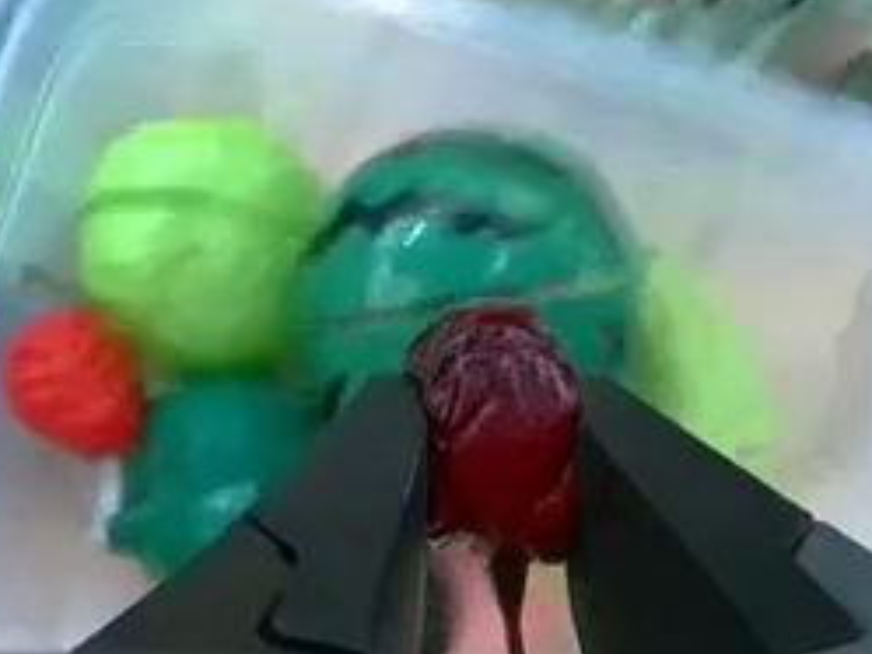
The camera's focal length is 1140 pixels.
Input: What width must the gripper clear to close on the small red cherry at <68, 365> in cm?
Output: 2.8 cm
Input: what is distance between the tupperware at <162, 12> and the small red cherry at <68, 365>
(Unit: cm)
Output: 6.3 cm
